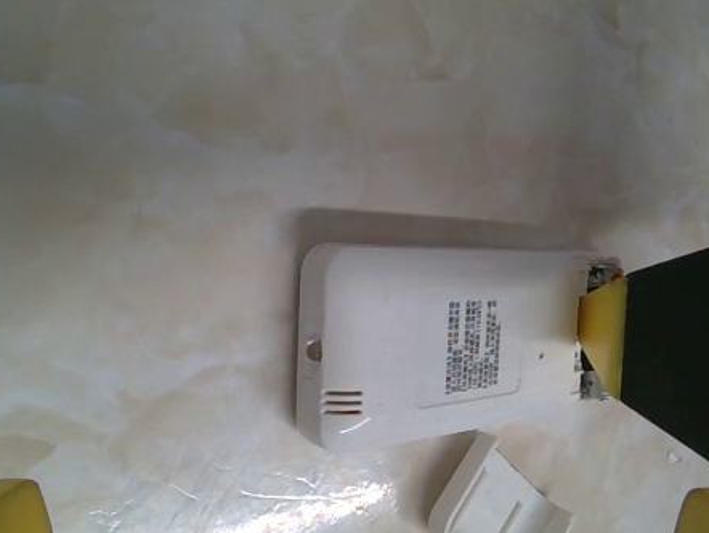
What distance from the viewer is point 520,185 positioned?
20.9 cm

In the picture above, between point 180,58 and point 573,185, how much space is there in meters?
0.141

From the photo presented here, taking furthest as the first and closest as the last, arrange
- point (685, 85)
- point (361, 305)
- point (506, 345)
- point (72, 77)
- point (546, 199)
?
point (685, 85) > point (546, 199) > point (506, 345) > point (361, 305) > point (72, 77)

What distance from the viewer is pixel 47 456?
0.137m

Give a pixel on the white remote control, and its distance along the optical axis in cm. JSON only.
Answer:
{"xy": [432, 345], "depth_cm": 17.0}

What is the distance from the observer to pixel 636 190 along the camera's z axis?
0.243m

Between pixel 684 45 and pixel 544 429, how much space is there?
0.536ft

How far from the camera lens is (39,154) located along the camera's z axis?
0.132 m

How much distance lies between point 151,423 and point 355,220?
7.4cm

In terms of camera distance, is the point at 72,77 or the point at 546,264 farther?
the point at 546,264

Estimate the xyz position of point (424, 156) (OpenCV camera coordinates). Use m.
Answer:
(0.021, -0.032, 0.187)

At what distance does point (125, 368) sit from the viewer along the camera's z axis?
0.144 m

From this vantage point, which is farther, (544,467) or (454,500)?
(544,467)

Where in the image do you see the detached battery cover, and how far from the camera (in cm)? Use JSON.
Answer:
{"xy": [501, 514], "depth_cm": 21.4}

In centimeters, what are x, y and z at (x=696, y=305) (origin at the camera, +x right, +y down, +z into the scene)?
(8.6, 1.0, 15.8)

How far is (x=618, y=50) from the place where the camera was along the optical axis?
0.232 metres

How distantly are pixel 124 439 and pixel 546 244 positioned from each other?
0.484 ft

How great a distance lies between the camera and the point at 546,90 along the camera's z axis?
21.3 centimetres

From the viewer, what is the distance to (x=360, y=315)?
0.158 m

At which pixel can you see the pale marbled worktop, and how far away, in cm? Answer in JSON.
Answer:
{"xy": [175, 56], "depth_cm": 14.6}
